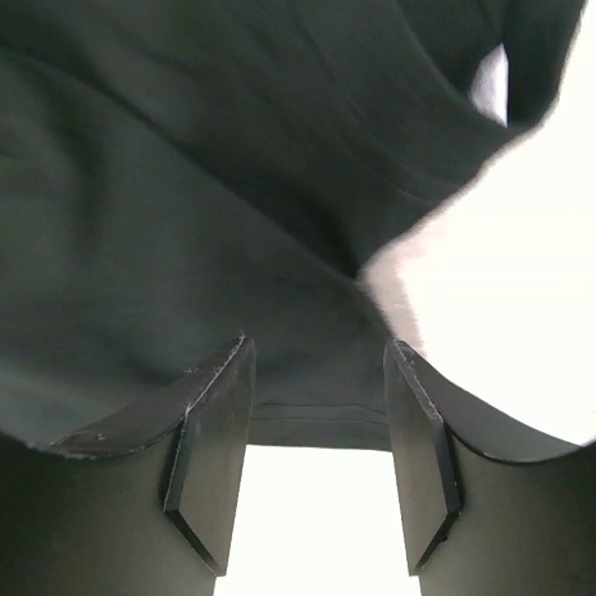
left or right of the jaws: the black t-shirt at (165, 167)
Confirmed: left.
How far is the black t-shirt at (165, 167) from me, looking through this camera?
The camera is 6.4 inches from the black t-shirt at (165, 167).
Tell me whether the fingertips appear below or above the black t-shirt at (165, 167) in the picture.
In the picture, the fingertips are below the black t-shirt at (165, 167).
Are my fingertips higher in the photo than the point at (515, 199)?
No.
